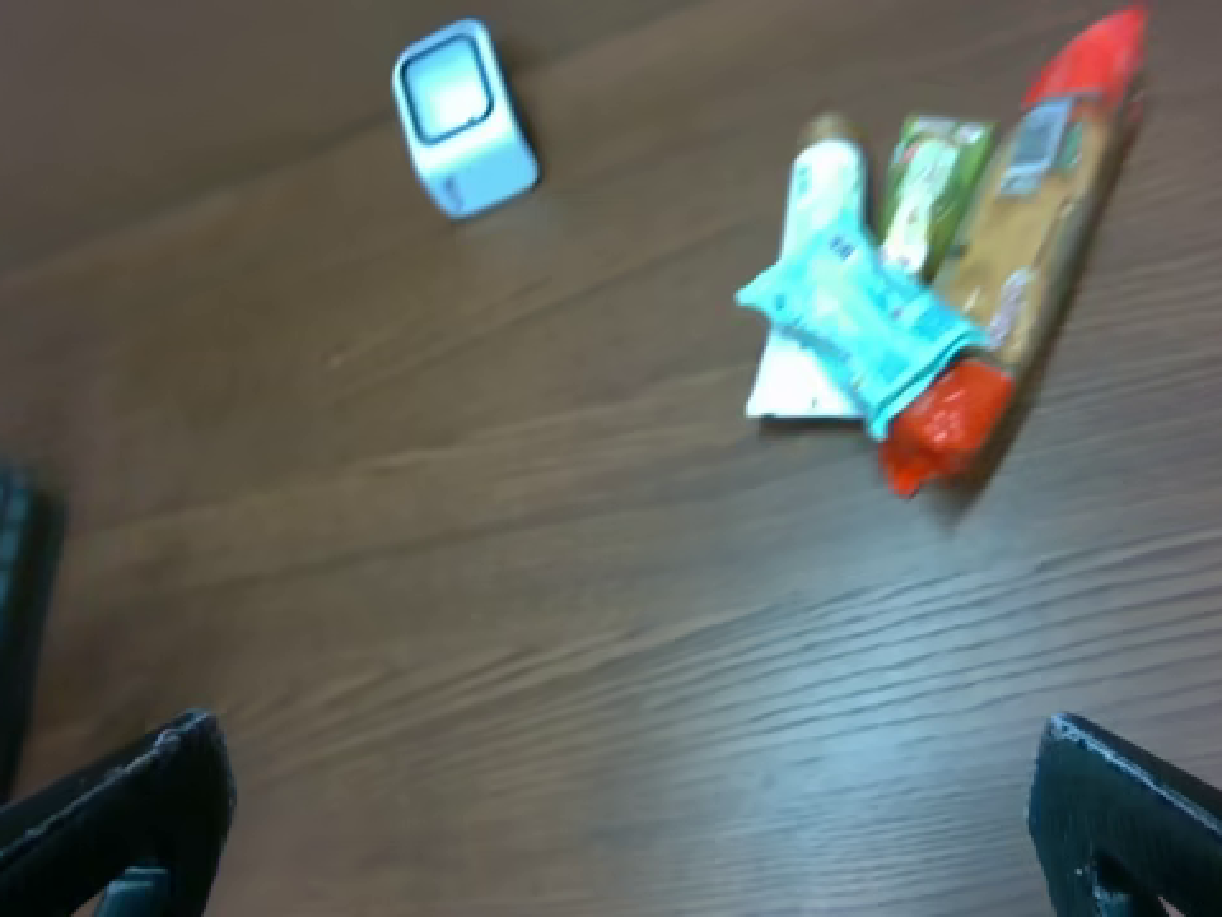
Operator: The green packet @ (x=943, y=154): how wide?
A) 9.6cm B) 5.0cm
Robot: B
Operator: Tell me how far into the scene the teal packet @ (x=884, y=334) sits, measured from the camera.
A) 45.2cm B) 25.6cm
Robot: A
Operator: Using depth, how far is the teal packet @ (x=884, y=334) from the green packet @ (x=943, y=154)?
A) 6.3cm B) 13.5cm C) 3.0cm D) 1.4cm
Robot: B
